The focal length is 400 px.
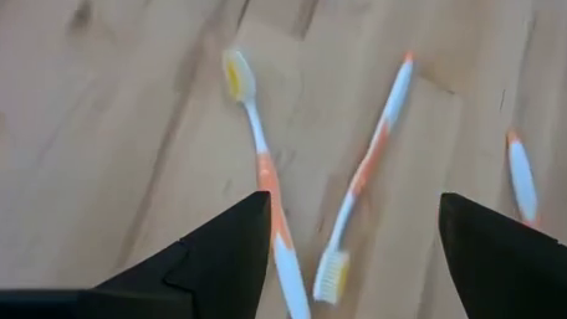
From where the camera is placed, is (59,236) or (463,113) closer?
(59,236)

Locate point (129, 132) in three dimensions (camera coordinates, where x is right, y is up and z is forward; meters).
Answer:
(-0.087, 0.016, 0.238)

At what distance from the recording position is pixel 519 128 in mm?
308

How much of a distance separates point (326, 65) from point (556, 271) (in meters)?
0.228

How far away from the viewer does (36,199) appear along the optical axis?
0.733 feet

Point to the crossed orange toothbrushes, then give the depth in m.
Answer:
(371, 157), 0.270 m

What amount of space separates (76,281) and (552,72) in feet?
1.253

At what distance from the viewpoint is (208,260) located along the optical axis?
70 mm

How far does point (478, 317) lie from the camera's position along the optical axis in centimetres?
8.5

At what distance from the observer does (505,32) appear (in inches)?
12.47

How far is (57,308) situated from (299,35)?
10.00 inches

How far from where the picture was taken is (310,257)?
256 millimetres

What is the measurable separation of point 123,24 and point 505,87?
284 mm

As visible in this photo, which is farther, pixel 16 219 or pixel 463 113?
pixel 463 113

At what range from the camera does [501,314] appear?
7.5 centimetres

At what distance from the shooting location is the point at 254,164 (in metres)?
0.254

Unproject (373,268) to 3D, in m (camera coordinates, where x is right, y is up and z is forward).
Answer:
(0.060, -0.072, 0.265)

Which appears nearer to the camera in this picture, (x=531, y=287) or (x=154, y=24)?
(x=531, y=287)
